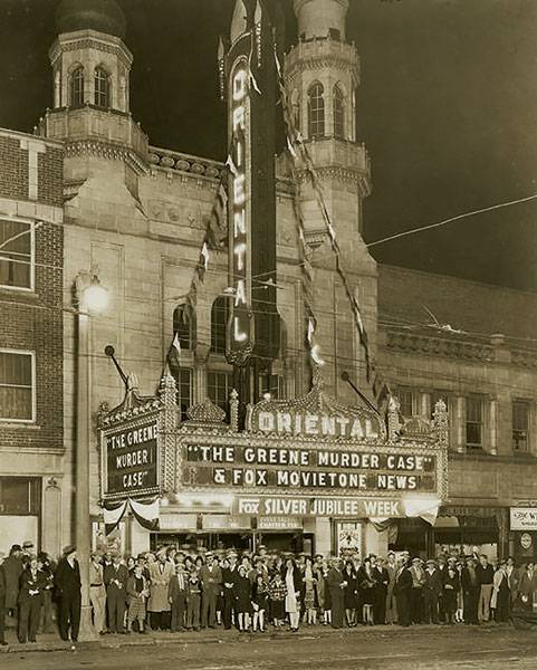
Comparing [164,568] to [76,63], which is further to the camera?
[76,63]

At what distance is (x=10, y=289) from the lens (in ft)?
89.8

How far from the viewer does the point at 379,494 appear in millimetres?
27688

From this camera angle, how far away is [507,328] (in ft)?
139

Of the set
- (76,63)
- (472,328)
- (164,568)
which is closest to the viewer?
(164,568)

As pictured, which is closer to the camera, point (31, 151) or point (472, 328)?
point (31, 151)

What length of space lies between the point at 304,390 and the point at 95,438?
669cm

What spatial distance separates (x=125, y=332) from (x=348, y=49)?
11.0 metres

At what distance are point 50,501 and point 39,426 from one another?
1.79m

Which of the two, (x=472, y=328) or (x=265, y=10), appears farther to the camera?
(x=472, y=328)

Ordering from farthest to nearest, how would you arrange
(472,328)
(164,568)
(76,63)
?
(472,328) > (76,63) > (164,568)

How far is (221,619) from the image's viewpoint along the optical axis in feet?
87.6

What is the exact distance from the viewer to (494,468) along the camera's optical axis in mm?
36750

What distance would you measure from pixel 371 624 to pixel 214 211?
10.8 metres

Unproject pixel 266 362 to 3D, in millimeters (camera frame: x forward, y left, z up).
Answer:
(28969, 55, -678)

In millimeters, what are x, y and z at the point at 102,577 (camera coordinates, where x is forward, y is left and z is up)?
(24344, 3466, -5060)

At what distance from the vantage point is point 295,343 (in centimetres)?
3172

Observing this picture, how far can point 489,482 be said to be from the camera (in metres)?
36.6

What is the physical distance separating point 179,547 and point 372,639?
6950 millimetres

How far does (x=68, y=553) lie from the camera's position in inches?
913

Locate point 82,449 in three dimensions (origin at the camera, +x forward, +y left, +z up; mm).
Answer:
(22609, 3608, -2215)

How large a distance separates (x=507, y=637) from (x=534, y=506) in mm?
11231

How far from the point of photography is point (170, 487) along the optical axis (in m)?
24.5
